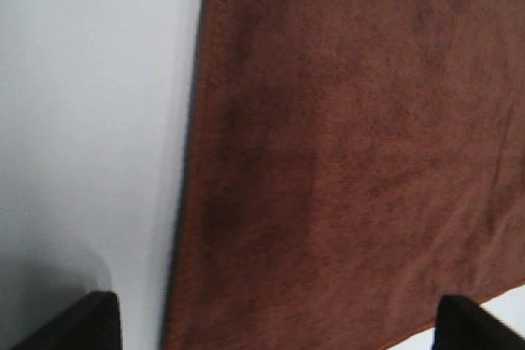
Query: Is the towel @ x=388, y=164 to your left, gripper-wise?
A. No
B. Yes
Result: A. No
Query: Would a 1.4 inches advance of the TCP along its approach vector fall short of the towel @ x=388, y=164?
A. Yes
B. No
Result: A. Yes
